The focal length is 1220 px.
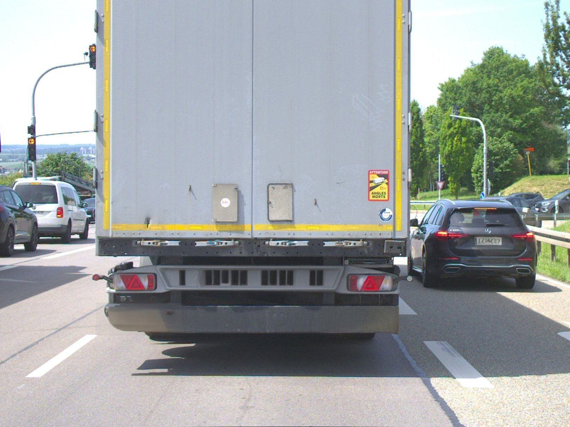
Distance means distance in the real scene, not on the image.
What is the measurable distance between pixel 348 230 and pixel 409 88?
121 cm

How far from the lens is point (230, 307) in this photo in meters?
10.8

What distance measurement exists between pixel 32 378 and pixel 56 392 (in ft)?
2.30

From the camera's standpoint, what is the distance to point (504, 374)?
34.3 ft

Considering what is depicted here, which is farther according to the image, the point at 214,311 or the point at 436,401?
the point at 214,311

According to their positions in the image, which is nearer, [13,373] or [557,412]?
[557,412]

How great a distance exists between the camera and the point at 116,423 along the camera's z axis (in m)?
8.00

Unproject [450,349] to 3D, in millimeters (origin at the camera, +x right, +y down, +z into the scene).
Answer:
(1641, 1344, 12090)

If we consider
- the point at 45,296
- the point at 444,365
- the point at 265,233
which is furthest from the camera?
the point at 45,296

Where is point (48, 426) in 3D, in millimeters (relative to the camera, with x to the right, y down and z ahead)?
(-1540, 1379, 7943)

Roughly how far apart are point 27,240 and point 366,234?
2049cm

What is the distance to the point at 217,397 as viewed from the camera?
9.18 m

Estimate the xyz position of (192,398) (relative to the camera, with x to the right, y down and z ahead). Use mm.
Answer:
(-693, 1378, 9152)

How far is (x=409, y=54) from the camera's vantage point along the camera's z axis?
9632 mm

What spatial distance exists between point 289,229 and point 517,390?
85.8 inches

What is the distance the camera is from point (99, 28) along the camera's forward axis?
31.4 ft

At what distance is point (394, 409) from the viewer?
881 centimetres

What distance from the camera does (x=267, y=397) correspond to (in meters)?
9.21

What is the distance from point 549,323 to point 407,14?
20.6 feet

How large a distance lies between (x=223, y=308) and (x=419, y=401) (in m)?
2.28

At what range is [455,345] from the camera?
40.9ft

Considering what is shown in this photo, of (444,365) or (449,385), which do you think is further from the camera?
(444,365)

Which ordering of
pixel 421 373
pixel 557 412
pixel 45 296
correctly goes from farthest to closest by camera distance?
pixel 45 296 > pixel 421 373 > pixel 557 412
